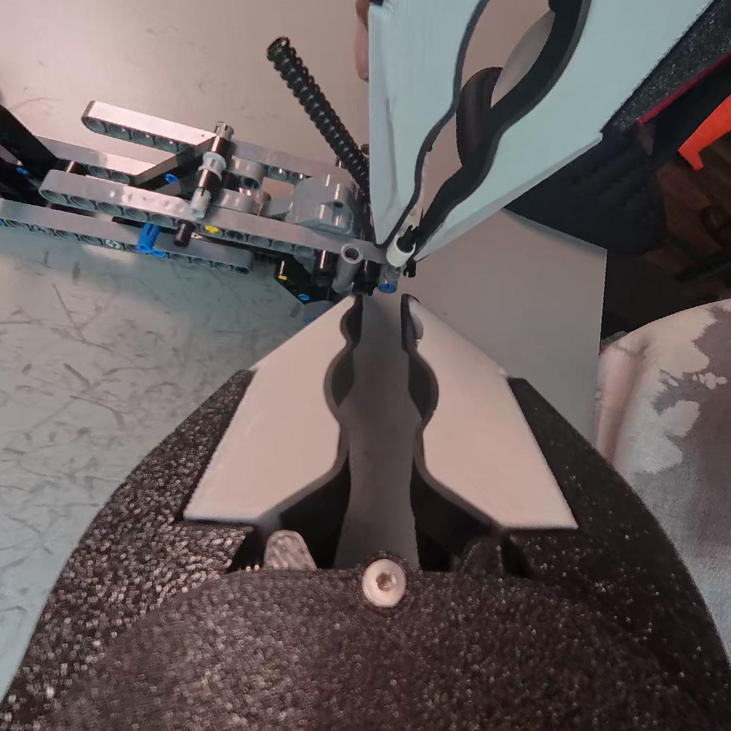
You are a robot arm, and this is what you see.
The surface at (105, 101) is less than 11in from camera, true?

yes

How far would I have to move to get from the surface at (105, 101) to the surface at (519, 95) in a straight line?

7.6in

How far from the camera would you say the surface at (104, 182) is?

4.9in

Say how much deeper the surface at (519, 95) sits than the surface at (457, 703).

1.8in

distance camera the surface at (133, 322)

6.1in

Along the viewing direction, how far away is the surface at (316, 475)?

2.9in

